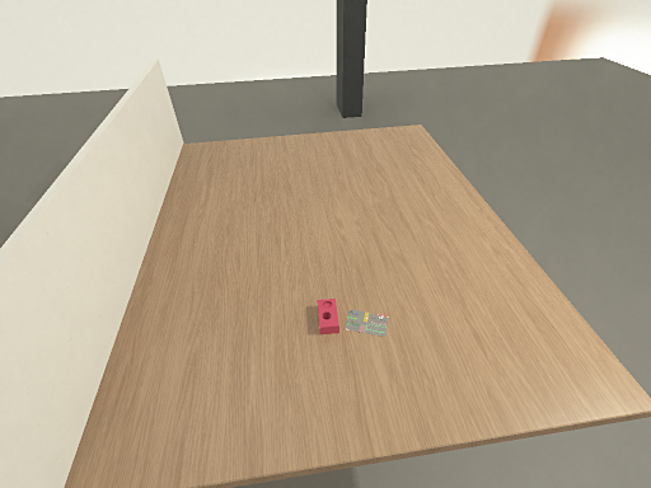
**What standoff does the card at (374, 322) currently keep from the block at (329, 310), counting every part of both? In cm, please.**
1.3

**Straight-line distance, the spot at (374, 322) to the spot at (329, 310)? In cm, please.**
9.9

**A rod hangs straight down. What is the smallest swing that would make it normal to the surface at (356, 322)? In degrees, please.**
0

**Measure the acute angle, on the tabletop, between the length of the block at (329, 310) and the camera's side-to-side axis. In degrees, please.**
85

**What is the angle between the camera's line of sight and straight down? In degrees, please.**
49

